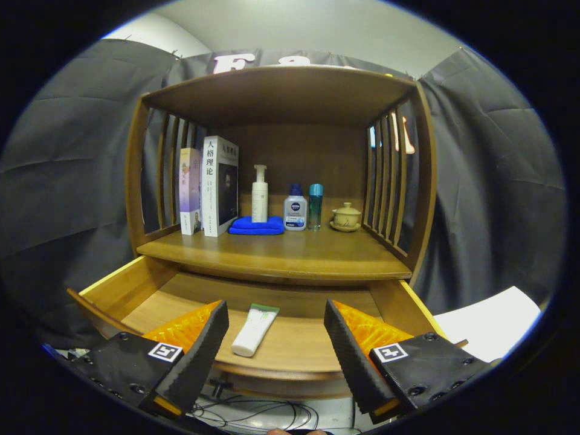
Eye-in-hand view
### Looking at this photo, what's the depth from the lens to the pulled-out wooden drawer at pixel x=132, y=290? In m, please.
0.268 metres.

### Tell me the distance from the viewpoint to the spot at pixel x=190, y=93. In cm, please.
Estimated at 30.3 centimetres.

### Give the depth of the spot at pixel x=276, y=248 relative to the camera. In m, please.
About 0.389 metres.

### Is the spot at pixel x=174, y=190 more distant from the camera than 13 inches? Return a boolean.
True

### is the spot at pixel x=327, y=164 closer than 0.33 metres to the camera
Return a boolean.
False

